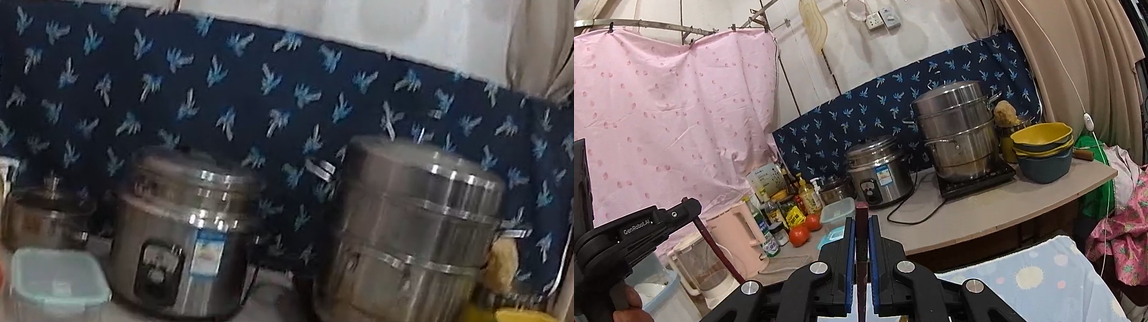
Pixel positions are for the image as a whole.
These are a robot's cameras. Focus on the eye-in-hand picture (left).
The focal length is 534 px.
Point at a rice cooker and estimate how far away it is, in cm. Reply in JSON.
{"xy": [187, 241], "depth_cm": 82.4}
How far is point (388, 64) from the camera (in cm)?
101.9
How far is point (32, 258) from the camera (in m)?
0.834
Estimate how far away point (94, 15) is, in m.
1.004
